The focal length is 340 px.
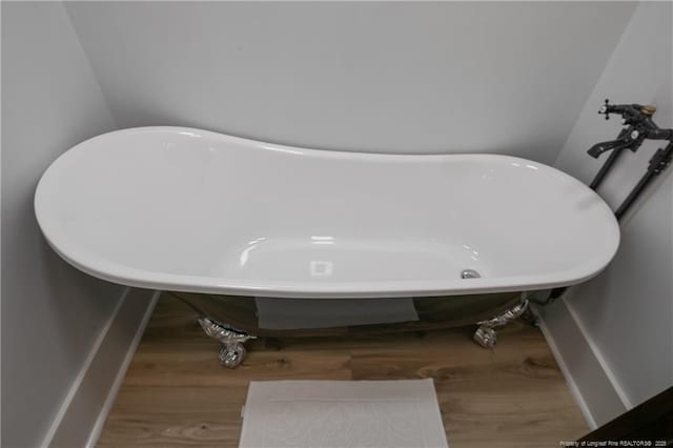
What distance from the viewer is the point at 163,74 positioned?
1.03 m

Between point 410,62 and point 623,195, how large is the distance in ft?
2.38

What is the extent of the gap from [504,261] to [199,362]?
3.61 ft

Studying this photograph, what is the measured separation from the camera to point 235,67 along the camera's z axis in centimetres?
102

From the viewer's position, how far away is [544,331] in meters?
1.24

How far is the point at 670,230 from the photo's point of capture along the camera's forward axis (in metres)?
0.83

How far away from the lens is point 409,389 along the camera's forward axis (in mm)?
1073

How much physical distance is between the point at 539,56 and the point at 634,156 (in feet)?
1.28

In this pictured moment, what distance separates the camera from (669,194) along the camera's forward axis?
85cm

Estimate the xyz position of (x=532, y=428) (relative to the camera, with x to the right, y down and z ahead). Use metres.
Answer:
(0.58, 0.61, 1.01)

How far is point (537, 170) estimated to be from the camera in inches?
43.9

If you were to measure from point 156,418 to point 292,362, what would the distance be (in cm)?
42

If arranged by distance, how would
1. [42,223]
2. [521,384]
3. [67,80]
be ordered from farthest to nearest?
[521,384]
[67,80]
[42,223]

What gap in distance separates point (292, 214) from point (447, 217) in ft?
1.89

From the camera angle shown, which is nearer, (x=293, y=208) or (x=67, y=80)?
(x=67, y=80)

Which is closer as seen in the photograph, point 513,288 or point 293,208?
point 513,288

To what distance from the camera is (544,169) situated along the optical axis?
1.11 metres

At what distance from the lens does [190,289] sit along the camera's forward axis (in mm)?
685

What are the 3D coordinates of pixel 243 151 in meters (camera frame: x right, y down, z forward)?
(-0.31, -0.24, 1.12)

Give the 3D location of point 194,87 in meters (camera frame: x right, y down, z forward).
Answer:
(-0.44, -0.42, 1.05)

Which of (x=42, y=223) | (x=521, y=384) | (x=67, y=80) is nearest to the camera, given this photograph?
(x=42, y=223)

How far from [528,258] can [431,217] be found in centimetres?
35

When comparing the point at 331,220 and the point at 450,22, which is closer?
the point at 450,22
